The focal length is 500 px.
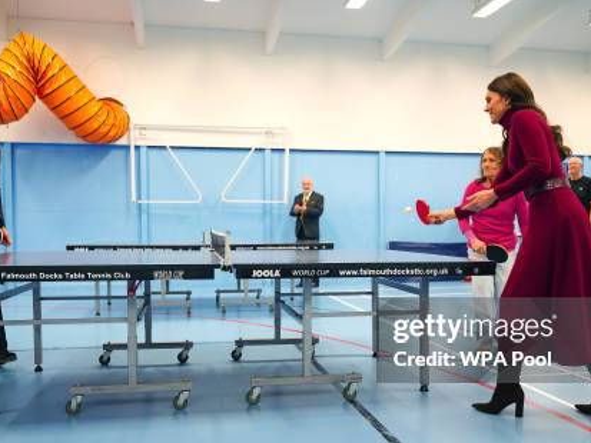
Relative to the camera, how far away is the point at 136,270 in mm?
2419

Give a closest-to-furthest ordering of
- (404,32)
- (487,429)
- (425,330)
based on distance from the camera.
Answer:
(487,429) < (425,330) < (404,32)

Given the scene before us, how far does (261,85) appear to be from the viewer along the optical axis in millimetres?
8983

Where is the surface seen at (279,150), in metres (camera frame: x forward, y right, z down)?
(9.02, -0.28, -1.26)

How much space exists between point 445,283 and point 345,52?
4.60 m

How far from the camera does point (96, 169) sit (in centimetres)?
854

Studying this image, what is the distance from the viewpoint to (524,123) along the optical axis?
227cm

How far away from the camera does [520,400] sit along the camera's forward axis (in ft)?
8.21

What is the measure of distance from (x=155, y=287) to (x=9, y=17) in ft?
16.3

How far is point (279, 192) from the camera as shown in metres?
9.04

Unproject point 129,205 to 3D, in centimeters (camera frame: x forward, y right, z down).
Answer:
(863, -284, -28)

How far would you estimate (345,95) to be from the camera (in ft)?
30.3

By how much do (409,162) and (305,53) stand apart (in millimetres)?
2750

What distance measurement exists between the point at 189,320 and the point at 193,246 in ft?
3.02

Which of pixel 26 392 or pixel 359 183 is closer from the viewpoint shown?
pixel 26 392

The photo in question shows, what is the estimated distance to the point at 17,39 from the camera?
6898 millimetres

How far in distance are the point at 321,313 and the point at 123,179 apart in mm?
6708

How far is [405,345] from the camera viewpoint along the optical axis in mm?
4104

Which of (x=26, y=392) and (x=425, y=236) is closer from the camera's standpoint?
(x=26, y=392)

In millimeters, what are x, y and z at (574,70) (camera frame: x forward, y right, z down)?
(9982, 5489, -2962)

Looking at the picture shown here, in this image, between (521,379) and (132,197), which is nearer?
(521,379)

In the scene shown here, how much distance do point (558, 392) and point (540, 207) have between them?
133 cm

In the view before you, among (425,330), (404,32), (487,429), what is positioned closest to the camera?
(487,429)
